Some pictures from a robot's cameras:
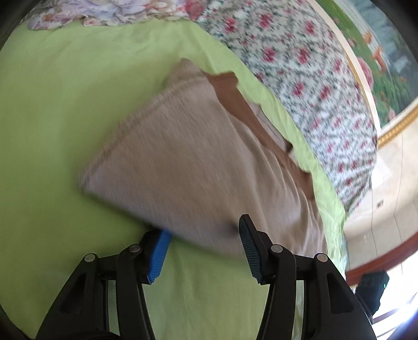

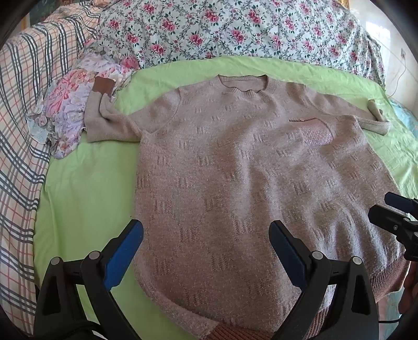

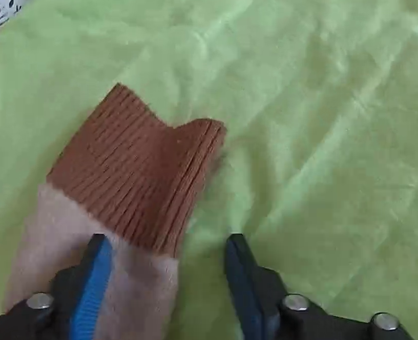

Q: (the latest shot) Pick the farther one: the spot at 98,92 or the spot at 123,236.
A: the spot at 98,92
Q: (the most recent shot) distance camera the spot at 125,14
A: 18.0 centimeters
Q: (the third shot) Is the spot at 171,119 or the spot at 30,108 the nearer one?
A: the spot at 171,119
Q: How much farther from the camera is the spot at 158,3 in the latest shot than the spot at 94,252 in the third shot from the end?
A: 10.4 centimeters
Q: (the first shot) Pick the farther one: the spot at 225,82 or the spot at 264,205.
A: the spot at 225,82
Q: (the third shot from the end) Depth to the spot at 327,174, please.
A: 58.1 centimeters
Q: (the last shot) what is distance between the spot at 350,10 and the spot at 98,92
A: 14.4 centimeters
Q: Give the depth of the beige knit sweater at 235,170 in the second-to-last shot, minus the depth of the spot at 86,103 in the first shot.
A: 12.1 centimeters
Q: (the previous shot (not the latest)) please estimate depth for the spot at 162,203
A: 20.3 centimeters
